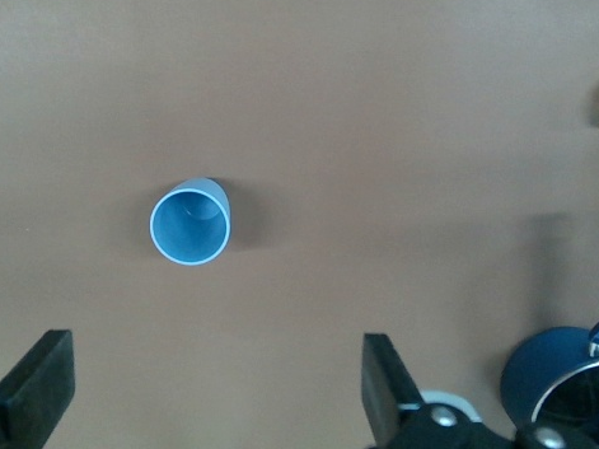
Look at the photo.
Is the outermost cup at pixel (191,224) beyond where the jaws end up after a 0.8 m advance along their pointing direction? (Y/N)
=> N
Could you work out how far sideways the hand must move to line up with the outermost cup at pixel (191,224)?
=> Left: 0.059 m
